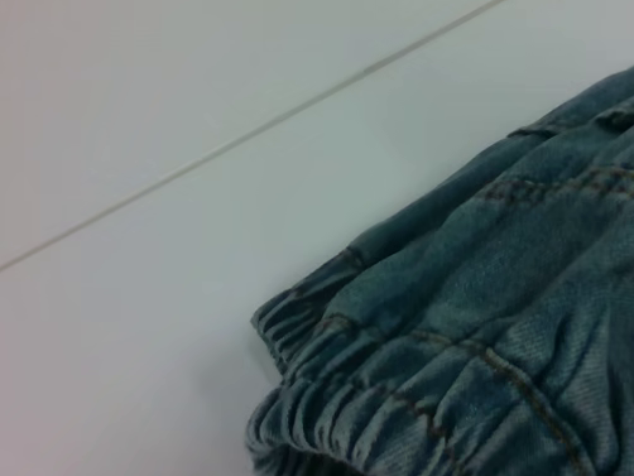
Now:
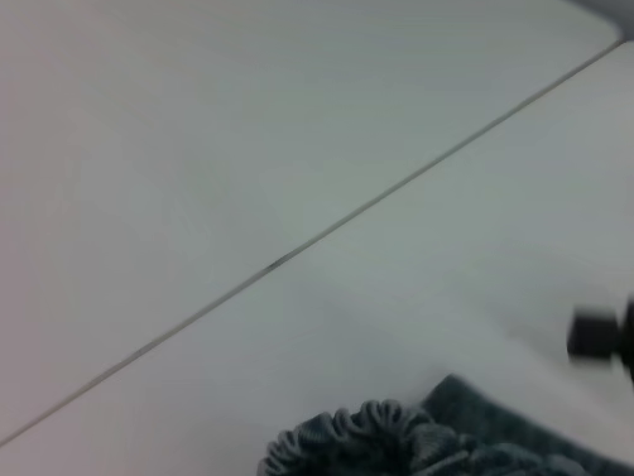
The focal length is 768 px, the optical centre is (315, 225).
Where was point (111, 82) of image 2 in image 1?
out of view
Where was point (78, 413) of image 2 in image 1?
out of view
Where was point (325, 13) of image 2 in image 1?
out of view
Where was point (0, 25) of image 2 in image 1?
out of view
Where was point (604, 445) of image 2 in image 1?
out of view
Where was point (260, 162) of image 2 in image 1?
out of view
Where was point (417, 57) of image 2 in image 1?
out of view
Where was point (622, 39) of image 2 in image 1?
out of view
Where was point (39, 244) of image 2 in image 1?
out of view
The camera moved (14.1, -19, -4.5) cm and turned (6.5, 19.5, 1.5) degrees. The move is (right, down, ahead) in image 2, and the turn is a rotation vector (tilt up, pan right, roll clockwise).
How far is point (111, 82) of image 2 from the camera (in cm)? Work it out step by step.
Match in image 1: out of view, so can't triangulate
Depth: about 67.0 cm
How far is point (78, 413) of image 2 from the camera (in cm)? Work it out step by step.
Match in image 1: out of view, so can't triangulate
Depth: about 44.7 cm
